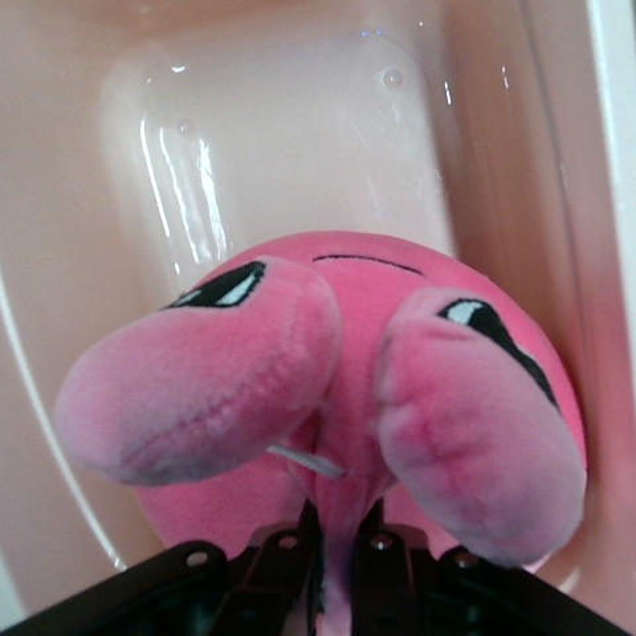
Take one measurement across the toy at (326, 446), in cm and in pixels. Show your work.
Physical size ~ 12.7 cm
Opposite edges: (167, 546), (530, 319)
Size in the image = sqrt((530 - 167)**2 + (546 - 319)**2) = 428 px
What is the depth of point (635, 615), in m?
0.184
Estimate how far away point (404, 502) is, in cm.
12.7
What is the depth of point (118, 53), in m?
0.254
